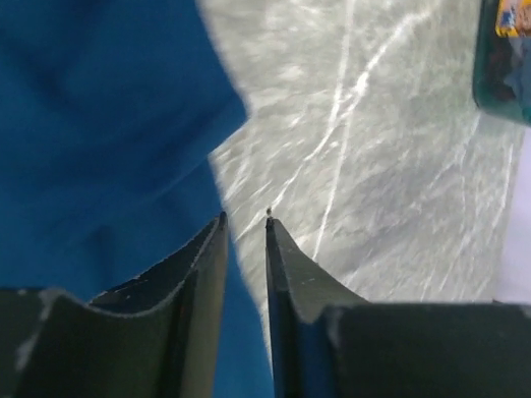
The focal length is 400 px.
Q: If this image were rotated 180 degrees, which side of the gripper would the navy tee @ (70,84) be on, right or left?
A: right
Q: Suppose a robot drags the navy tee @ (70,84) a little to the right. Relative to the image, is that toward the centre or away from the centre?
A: toward the centre
